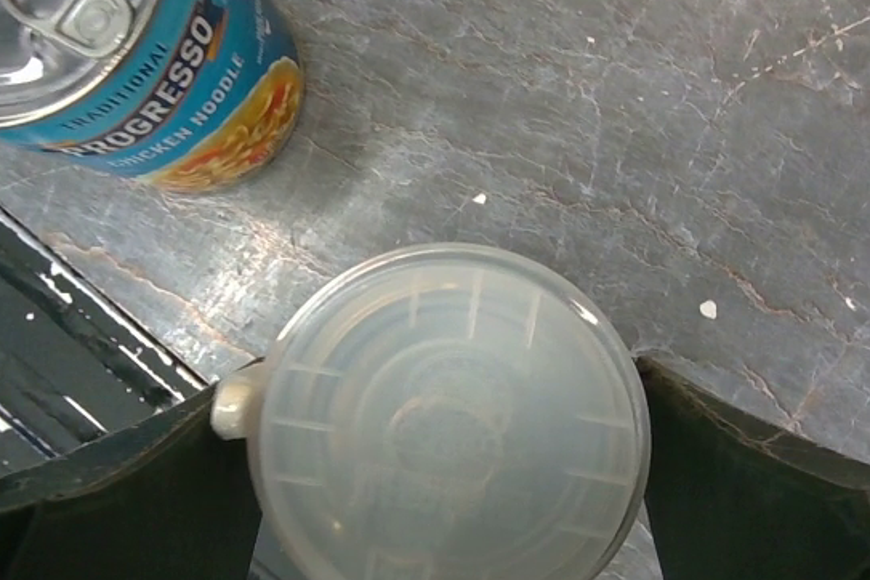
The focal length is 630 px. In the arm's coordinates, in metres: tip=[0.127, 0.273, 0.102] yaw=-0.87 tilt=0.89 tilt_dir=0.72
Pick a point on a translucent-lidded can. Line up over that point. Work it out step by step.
Translucent-lidded can: pixel (444, 418)
Where the gripper would land: (452, 378)
Error right in the picture ≈ -0.001 m
Error up in the picture ≈ -0.001 m
Picture right, in the arm's axes = (cos(yaw), sin(yaw)) = (cos(-0.87), sin(-0.87)) = (0.645, -0.764)
Picture up, in the arm's axes = (-sin(yaw), cos(yaw)) = (0.764, 0.645)
Move = error right * picture right + error up * picture up = -0.001 * (0.645, -0.764) + (-0.001) * (0.764, 0.645) = (-0.001, 0.000) m
Target = tip + move = (0.127, 0.273) + (-0.001, 0.000) = (0.126, 0.273) m
Distance to move = sqrt((-0.001)^2 + 0.000^2) = 0.001 m
Already lined up (within 0.02 m)? 0.001 < 0.02, so yes
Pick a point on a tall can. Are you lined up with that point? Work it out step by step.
Tall can: pixel (124, 48)
Where the gripper would land: (452, 378)
Error right in the picture ≈ -0.069 m
Error up in the picture ≈ 0.073 m
Picture right, in the arm's axes = (cos(yaw), sin(yaw)) = (cos(-0.87), sin(-0.87)) = (0.645, -0.764)
Picture up, in the arm's axes = (-sin(yaw), cos(yaw)) = (0.764, 0.645)
Move = error right * picture right + error up * picture up = -0.069 * (0.645, -0.764) + 0.073 * (0.764, 0.645) = (0.011, 0.100) m
Target = tip + move = (0.127, 0.273) + (0.011, 0.100) = (0.138, 0.373) m
Distance to move = sqrt(0.011^2 + 0.100^2) = 0.101 m
Lined up (within 0.02 m)? 0.101 >= 0.02, so no
